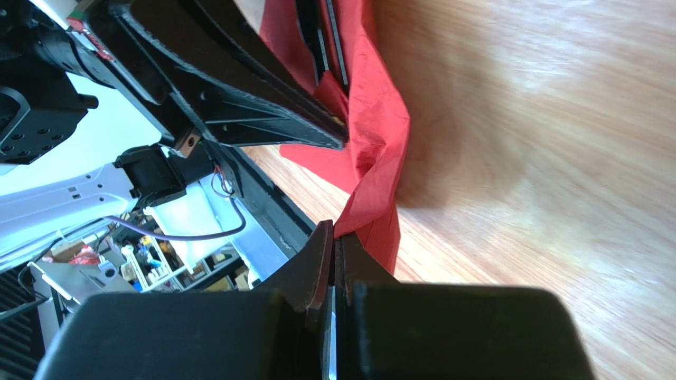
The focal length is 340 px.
### Is the point at (146, 268) further back in the scene than the point at (509, 267)? Answer yes or no.
Yes.

### How far off is the point at (510, 41) from the point at (176, 363)? Measure in metres. A rough figure will do.
0.12 m.

### Estimate depth: the point at (176, 363). Measure in metres. A rough figure will do.
0.03 m.

### Calculate the distance from the point at (509, 267) to the point at (447, 135). Measure in metres. A rough figure will do.
0.07 m.

